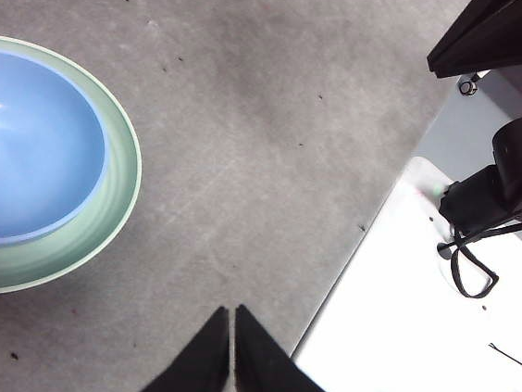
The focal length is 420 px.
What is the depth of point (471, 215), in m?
0.457
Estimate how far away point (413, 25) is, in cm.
63.0
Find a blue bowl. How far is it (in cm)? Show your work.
Pixel: (18, 140)
Edge pixels: (18, 56), (18, 242)
Apparent size = 242 − 56 = 186 px
Physical size ≈ 12.0 cm
Distance from the camera = focal length × physical size / apparent size = 420 × 12.0 / 186 = 27.1 cm
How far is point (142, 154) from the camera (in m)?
0.357
